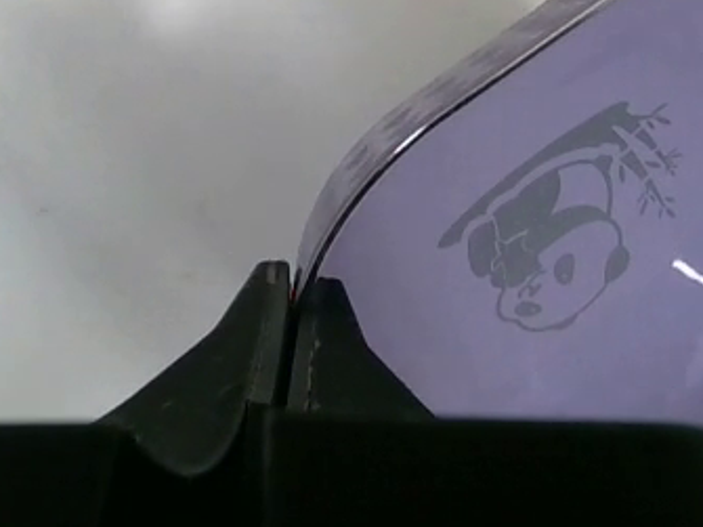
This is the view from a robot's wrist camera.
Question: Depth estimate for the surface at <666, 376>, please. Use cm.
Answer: 21.0 cm

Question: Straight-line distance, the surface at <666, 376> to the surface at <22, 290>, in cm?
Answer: 21.6 cm

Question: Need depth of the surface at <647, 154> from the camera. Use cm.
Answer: 18.6 cm

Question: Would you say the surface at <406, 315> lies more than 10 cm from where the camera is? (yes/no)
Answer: Yes

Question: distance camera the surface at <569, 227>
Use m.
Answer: 0.189 m

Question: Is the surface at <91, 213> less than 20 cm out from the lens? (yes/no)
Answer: No

